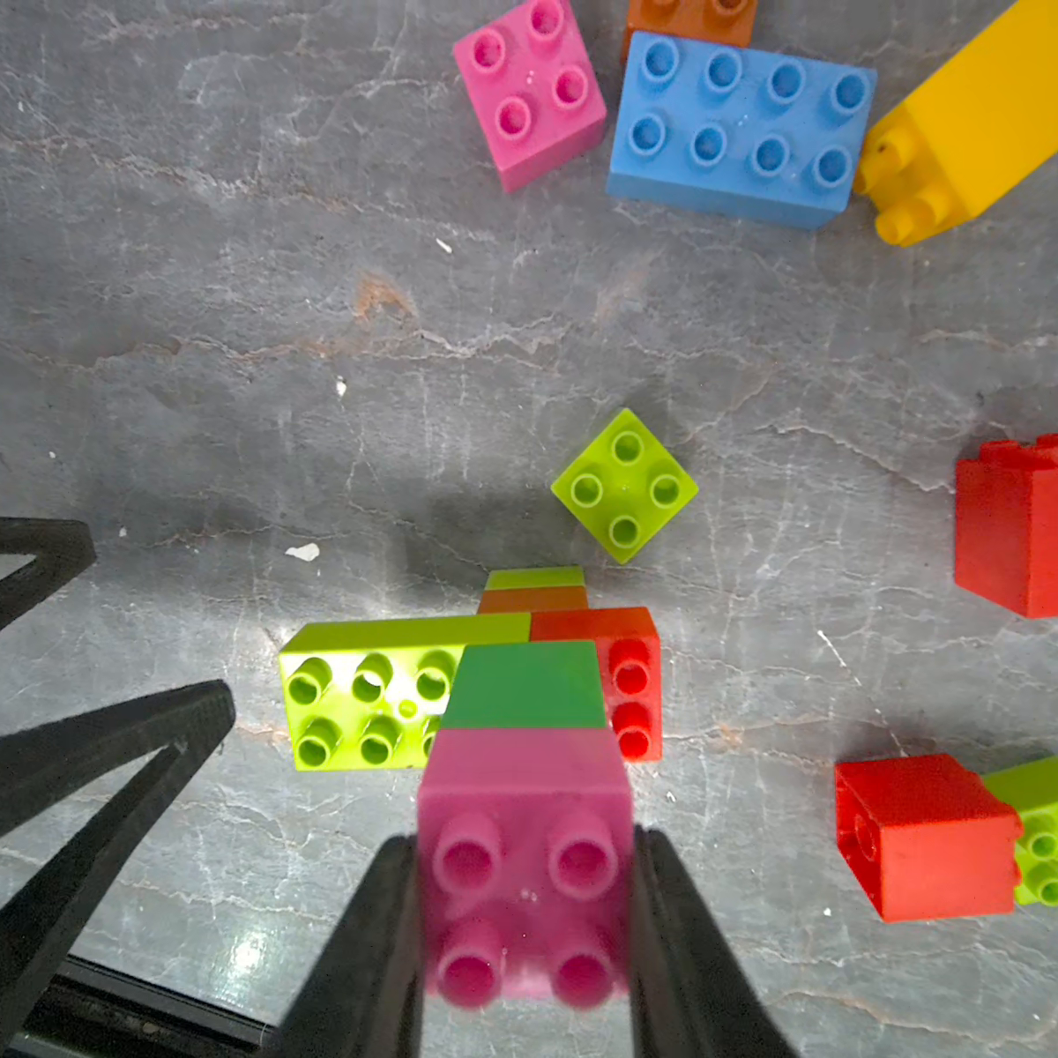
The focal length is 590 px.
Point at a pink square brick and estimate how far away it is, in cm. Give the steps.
Pixel: (531, 82)
Endpoints: (475, 113), (592, 68)
Apparent size = sqrt((592 - 475)^2 + (113 - 68)^2) = 125 px
Actual size: about 3.2 cm
Depth = focal length * actual size / apparent size = 590 * 3.2 / 125 = 15.1 cm
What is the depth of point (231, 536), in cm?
20.4
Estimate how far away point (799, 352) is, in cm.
18.2
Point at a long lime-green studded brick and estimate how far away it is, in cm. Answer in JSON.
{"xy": [366, 674], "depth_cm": 14.5}
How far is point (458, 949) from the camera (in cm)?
8.4
